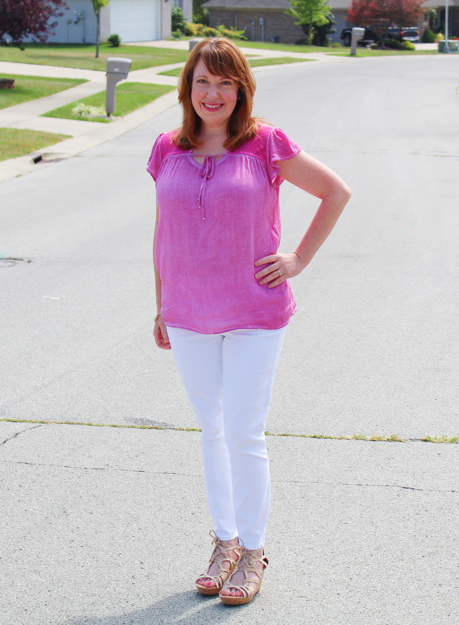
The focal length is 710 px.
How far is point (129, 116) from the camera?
18484 mm

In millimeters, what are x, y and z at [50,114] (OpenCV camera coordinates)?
(-4528, -5031, 17906)

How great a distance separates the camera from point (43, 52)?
3247 cm

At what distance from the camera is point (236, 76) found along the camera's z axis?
8.31 feet

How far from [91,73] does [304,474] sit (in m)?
24.7

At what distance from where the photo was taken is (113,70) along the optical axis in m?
16.7

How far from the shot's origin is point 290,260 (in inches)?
104

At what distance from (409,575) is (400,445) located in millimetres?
1135

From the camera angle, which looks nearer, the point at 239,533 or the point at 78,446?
the point at 239,533

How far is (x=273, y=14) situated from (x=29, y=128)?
40.4 metres

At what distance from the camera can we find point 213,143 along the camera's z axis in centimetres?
260

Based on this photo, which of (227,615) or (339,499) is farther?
(339,499)

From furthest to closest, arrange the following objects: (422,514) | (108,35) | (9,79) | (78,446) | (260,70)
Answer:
(108,35)
(260,70)
(9,79)
(78,446)
(422,514)

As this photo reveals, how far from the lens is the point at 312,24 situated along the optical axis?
48.8 meters

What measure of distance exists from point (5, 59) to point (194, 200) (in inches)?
1161

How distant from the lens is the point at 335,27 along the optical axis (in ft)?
178

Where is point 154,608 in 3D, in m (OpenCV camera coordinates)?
(-0.28, 1.11, 2.65)

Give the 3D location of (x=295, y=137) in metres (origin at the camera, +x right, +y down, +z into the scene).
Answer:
(1.44, -3.81, 15.34)

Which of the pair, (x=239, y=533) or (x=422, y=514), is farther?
(x=422, y=514)

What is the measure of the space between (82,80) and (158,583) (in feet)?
76.1

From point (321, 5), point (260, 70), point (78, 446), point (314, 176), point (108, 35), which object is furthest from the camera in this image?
point (321, 5)

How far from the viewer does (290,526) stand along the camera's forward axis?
10.4ft

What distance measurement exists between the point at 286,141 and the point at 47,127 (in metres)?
15.2
